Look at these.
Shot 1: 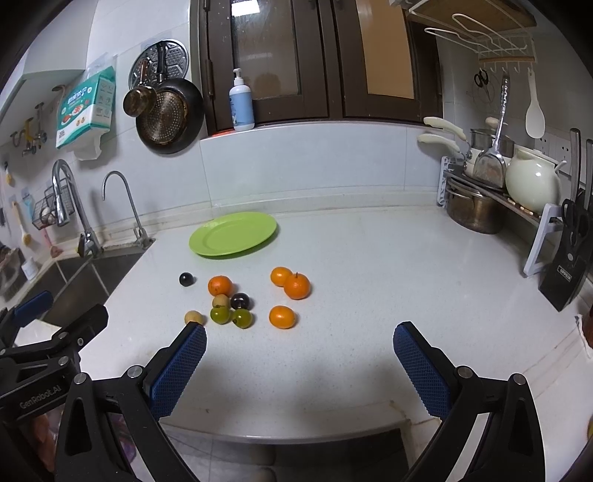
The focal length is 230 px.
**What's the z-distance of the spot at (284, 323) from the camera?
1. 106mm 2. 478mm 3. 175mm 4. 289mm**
4.

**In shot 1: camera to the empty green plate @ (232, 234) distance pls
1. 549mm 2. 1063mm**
1.

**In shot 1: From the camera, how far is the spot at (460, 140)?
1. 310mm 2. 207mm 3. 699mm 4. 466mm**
4.

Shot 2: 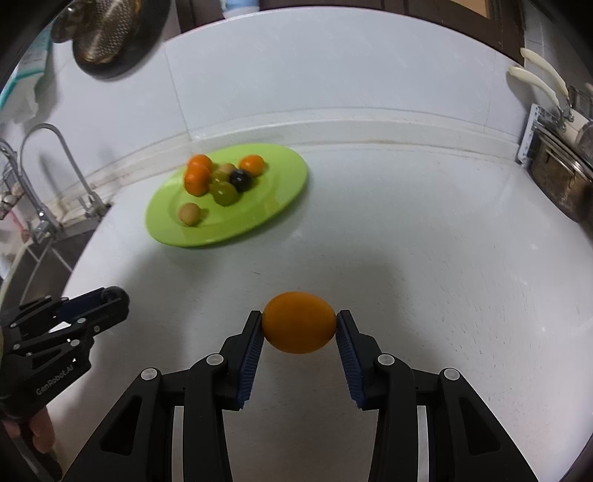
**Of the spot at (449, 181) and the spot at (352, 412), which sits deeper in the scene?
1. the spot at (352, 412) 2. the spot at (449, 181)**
2.

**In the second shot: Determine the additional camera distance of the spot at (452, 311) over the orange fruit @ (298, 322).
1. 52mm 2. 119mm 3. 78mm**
1.

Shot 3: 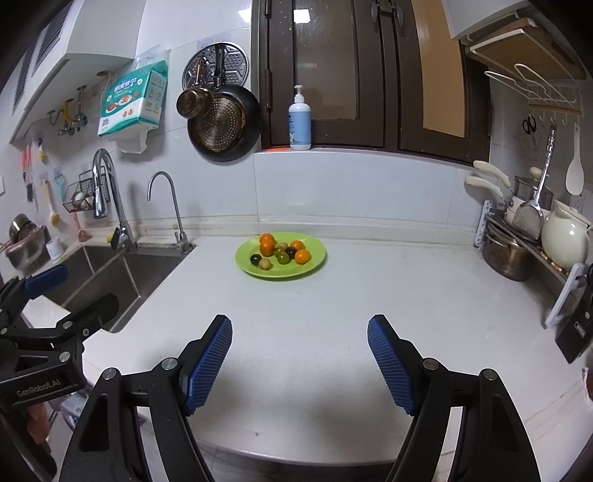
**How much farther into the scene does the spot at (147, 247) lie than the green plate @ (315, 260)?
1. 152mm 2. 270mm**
1.

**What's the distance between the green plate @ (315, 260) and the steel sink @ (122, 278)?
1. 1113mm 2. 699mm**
2.

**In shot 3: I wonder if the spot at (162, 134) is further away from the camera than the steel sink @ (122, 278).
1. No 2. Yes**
1.

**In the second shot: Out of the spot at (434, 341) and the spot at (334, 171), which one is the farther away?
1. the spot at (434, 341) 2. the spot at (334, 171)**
2.

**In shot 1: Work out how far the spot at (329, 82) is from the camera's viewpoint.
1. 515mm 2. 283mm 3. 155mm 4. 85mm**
1.

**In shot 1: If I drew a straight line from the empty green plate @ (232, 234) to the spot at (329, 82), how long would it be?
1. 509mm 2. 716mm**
1.

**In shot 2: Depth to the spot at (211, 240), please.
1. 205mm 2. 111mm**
1.

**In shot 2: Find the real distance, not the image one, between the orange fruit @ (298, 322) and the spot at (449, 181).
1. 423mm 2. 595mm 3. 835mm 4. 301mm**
4.

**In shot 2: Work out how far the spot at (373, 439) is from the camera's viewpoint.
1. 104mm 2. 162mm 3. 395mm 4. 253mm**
1.

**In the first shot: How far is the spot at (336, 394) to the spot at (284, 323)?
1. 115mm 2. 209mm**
1.

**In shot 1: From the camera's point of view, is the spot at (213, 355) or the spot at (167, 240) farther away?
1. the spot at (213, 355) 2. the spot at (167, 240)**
2.

